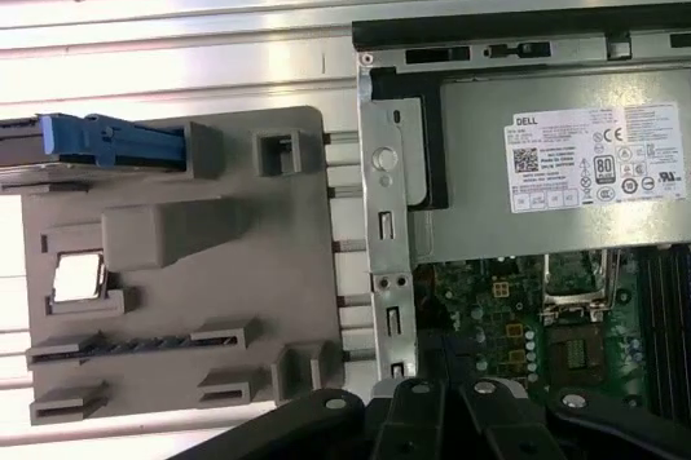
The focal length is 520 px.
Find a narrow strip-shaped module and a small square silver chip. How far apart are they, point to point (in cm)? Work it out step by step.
Narrow strip-shaped module: at (118, 348), depth ≈ 35.0 cm
Small square silver chip: at (79, 278), depth ≈ 35.3 cm
Gap across the image ≈ 5.5 cm
Depth gap = 35.3 − 35.0 = 0.3 cm
Total distance = √(gap across the image² + depth gap²) = √(5.5² + 0.3²) = 5.5 cm
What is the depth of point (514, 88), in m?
0.221
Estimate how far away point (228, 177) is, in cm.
36.8
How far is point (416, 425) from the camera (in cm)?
9.7
